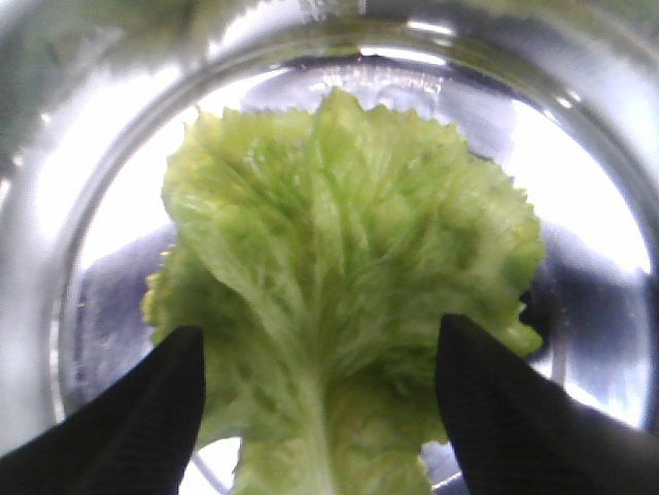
[request] Checking: how far is point (479, 186) from my camera right now?
[reply] Estimated at 5.3 in.
[request] Along the viewing direction, how far away is point (205, 408)?
[reply] Close to 5.7 in.
[request] Is point (55, 315) less than 4.3 in from the camera? (Y/N)
[reply] N.
[request] I'd like the distance from the camera to point (631, 268).
[reply] 5.5 in or so.
[request] depth of point (30, 420)
[reply] Its depth is about 6.0 in.
